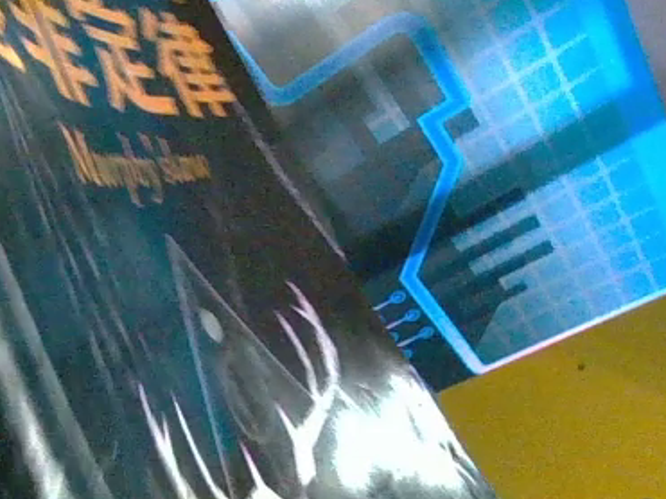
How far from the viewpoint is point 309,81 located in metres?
0.64

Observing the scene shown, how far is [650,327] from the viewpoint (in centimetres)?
60.0

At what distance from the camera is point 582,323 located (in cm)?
89.5

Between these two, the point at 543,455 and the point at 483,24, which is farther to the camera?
the point at 483,24

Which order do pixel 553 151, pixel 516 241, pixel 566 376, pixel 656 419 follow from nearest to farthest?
1. pixel 656 419
2. pixel 566 376
3. pixel 553 151
4. pixel 516 241

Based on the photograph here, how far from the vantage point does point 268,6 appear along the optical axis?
59.6 centimetres

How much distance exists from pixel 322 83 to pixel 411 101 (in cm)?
8.6

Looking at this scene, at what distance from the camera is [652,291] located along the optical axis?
2.859ft

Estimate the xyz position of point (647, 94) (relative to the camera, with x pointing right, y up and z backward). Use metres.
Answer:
(0.286, 0.141, -0.702)

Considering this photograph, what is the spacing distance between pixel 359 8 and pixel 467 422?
0.37 meters

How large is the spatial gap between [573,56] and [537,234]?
200 mm

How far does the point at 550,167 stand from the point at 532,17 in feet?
0.53

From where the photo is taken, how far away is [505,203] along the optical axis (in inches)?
29.99

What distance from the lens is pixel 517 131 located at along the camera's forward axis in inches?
27.90

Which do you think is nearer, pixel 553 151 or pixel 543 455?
pixel 543 455

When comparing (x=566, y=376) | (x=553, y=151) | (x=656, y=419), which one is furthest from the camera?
(x=553, y=151)

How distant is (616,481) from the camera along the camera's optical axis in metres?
0.54

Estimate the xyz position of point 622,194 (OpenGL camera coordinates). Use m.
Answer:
(0.295, 0.054, -0.774)

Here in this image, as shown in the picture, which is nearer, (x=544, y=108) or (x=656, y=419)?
(x=656, y=419)

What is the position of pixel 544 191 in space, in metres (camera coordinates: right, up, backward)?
(0.213, 0.058, -0.759)

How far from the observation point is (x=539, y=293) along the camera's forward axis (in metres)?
0.85

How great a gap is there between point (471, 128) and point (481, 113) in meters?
0.02

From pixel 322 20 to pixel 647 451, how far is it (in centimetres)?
42.5
